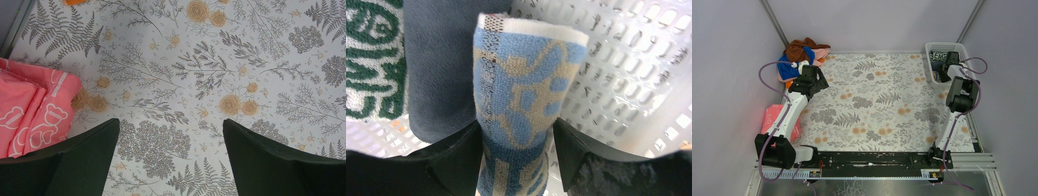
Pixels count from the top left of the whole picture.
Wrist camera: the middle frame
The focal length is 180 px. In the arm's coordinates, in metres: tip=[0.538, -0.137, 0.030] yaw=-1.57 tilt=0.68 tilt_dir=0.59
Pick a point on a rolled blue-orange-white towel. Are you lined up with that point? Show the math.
Rolled blue-orange-white towel: pixel (521, 81)
Where the gripper would land if lowered straight down: (519, 121)
Offset right in the image ≈ 0.021 m
Offset up in the image ≈ 0.044 m
Image right, in the arm's axes = (cos(yaw), sin(yaw)) = (cos(-1.57), sin(-1.57)) = (0.001, -1.000)
Image up, in the arm's axes = (-sin(yaw), cos(yaw)) = (1.000, 0.001)
Move = offset right * image right + offset up * image up = 0.021 * (0.001, -1.000) + 0.044 * (1.000, 0.001) = (0.044, -0.021) m
New position = tip + move = (0.538, -0.137) + (0.044, -0.021) = (0.582, -0.158) m
Length of the move = sqrt(0.044^2 + (-0.021)^2) = 0.049 m
Lined up (within 0.02 m)? 0.049 >= 0.02, so no
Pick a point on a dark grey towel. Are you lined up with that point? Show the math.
Dark grey towel: pixel (440, 61)
Where the gripper would land if lowered straight down: (519, 121)
Offset right in the image ≈ -0.037 m
Offset up in the image ≈ 0.052 m
Image right, in the arm's axes = (cos(yaw), sin(yaw)) = (cos(-1.57), sin(-1.57)) = (0.001, -1.000)
Image up, in the arm's axes = (-sin(yaw), cos(yaw)) = (1.000, 0.001)
Move = offset right * image right + offset up * image up = -0.037 * (0.001, -1.000) + 0.052 * (1.000, 0.001) = (0.052, 0.037) m
New position = tip + move = (0.538, -0.137) + (0.052, 0.037) = (0.590, -0.100) m
Length of the move = sqrt(0.052^2 + 0.037^2) = 0.064 m
Lined up (within 0.02 m)? 0.064 >= 0.02, so no
